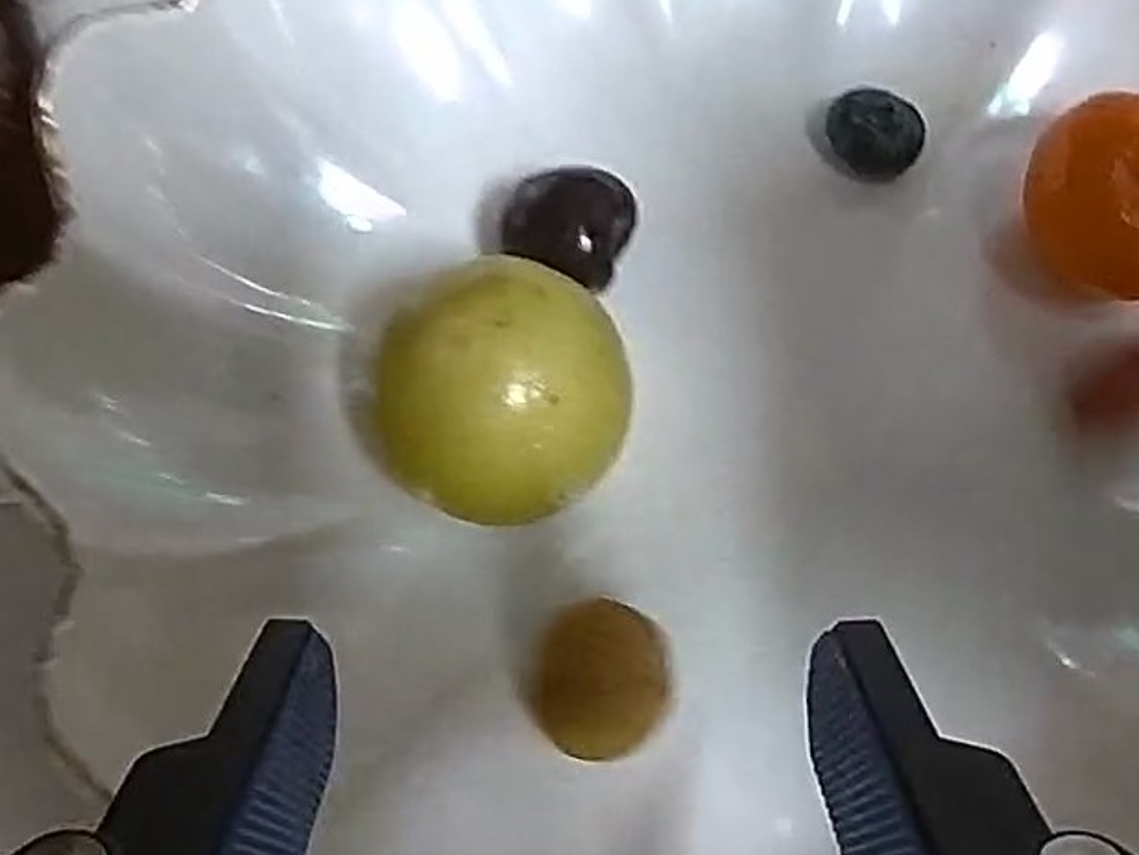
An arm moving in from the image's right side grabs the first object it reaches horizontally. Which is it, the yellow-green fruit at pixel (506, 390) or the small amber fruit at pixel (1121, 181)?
the small amber fruit
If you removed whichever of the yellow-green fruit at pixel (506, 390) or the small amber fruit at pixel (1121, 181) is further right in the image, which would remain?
the yellow-green fruit
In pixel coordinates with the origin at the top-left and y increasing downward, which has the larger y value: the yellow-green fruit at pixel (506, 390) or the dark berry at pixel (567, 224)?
the yellow-green fruit
